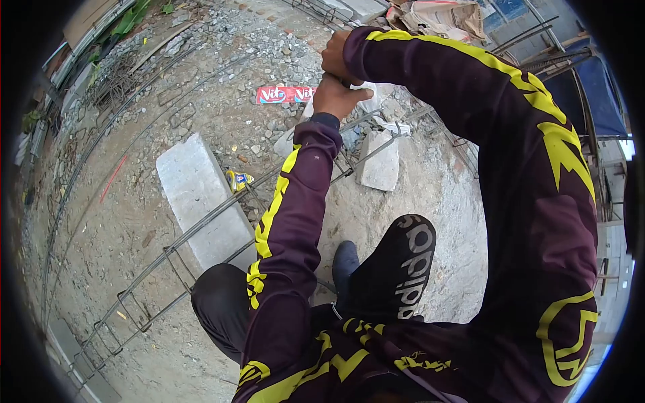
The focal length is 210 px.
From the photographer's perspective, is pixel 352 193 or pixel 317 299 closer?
pixel 317 299

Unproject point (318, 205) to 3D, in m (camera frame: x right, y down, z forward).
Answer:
(-0.010, -0.002, 0.296)

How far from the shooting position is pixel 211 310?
26.8 cm

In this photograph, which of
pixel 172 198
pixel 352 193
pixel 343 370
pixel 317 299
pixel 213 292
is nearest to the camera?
pixel 343 370

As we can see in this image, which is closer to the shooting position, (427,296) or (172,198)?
(172,198)

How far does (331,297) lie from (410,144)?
0.675 meters

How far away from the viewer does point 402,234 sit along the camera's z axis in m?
0.384

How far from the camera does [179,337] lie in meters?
0.503

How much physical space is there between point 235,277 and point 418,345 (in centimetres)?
29.2

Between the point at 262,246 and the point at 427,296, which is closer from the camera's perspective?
the point at 262,246

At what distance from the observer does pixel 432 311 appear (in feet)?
2.675

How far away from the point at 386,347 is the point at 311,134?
289mm

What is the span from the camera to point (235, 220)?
1.450 feet

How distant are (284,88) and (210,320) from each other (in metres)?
0.757

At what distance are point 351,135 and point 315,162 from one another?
0.514m

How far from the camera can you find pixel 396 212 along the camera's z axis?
0.768 m

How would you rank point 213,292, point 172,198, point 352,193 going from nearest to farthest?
point 213,292 < point 172,198 < point 352,193

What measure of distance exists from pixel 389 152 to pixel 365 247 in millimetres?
358

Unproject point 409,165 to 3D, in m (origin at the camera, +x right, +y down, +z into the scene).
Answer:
(0.339, -0.168, 0.769)

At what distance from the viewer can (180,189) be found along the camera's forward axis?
408mm

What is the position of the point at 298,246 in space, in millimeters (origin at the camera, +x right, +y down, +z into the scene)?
(-36, 54, 279)

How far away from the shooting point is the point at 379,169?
27.80 inches

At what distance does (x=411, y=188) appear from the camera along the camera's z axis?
2.517ft
